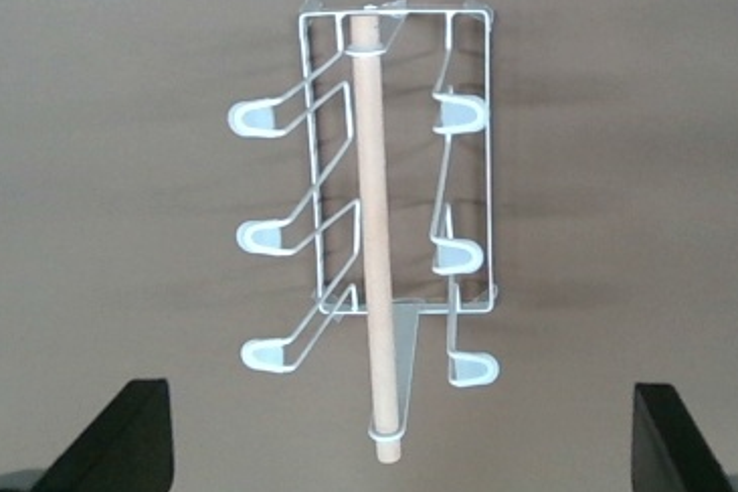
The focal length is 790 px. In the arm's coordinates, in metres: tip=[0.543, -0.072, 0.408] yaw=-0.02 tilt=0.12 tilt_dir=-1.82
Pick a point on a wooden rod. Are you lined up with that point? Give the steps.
Wooden rod: pixel (366, 37)
Spot straight below the gripper: (452, 102)
Error right in the picture ≈ -0.035 m
Error up in the picture ≈ 0.063 m
Picture right, in the arm's axes = (cos(yaw), sin(yaw)) = (cos(-0.02), sin(-0.02)) = (1.000, -0.020)
Picture up, in the arm's axes = (-sin(yaw), cos(yaw)) = (0.020, 1.000)
Move = error right × picture right + error up × picture up = -0.035 × (1.000, -0.020) + 0.063 × (0.020, 1.000) = (-0.034, 0.064) m
Target = tip + move = (0.543, -0.072) + (-0.034, 0.064) = (0.509, -0.008) m
Distance to move = √((-0.034)² + 0.064²) = 0.072 m
Lined up (within 0.02 m)? 0.072 ≥ 0.02, so no
